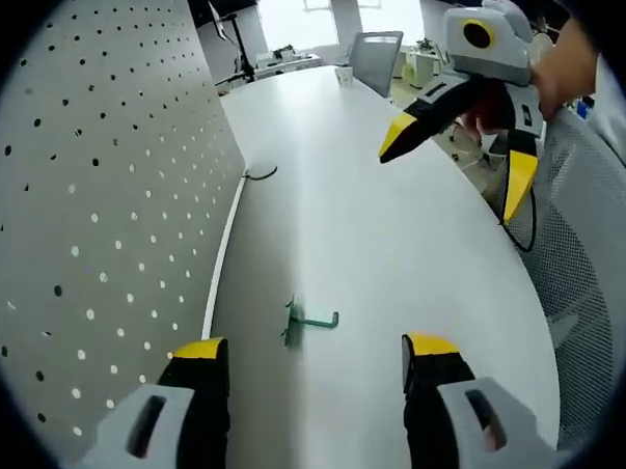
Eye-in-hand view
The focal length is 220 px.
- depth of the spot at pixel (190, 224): 0.194 m
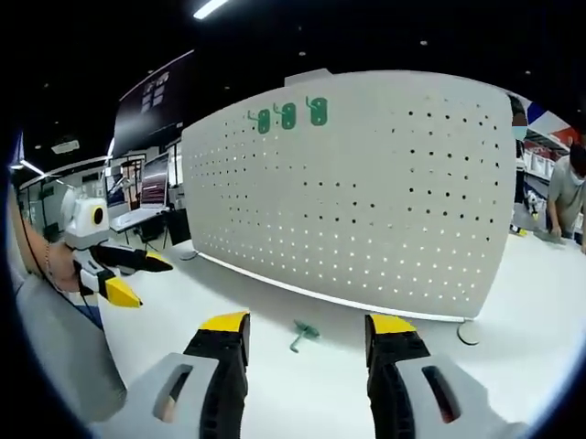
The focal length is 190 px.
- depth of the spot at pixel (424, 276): 0.240 m
